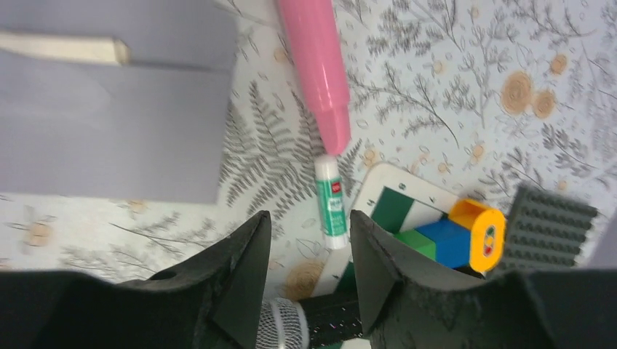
fingertips to the glue stick at pixel 327,166, forward component along the gripper's axis only in meters?
0.077
For the pink marker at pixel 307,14, what's the left/right correction for the gripper in meters? Count right as positive.
-0.002
The gripper needs to line up with the glue stick at pixel 327,166; what side-to-side move does that take in meters? Count right as positive.
0.012
